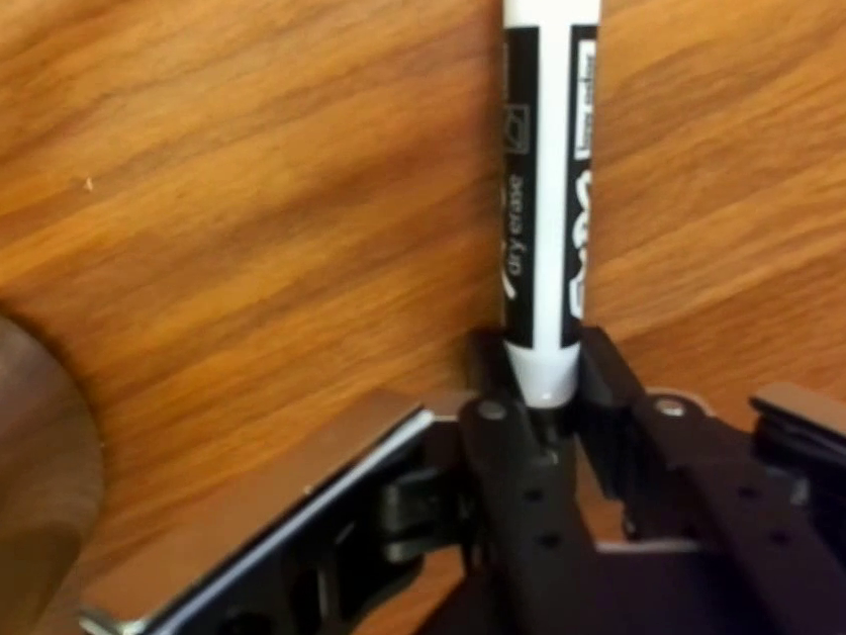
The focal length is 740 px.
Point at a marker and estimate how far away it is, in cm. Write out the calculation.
Pixel: (542, 259)
Edge pixels: (505, 169), (589, 170)
Size in the image = sqrt((589 - 505)**2 + (170 - 169)**2) = 84 px
Real size ~ 1.6 cm
Distance from the camera = focal length * real size / size in the image = 740 * 1.6 / 84 = 14.1 cm
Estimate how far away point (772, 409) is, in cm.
12.5
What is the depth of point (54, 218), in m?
0.169
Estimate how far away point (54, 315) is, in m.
0.176
